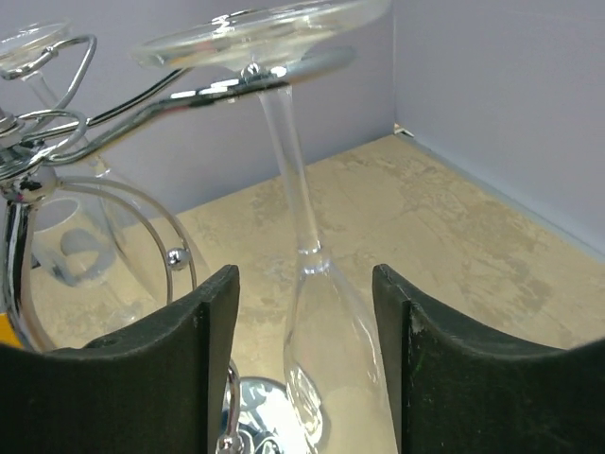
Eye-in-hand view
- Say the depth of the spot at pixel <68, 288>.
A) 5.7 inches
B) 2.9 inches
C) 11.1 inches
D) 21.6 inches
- D
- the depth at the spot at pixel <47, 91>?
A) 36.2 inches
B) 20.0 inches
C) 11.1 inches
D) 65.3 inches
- B
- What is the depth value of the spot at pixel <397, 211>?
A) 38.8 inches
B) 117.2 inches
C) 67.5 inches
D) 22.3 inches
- D
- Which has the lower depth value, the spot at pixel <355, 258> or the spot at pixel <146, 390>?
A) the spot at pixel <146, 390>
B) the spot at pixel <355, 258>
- A
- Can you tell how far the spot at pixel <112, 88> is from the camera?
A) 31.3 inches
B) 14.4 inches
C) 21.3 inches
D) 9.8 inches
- C
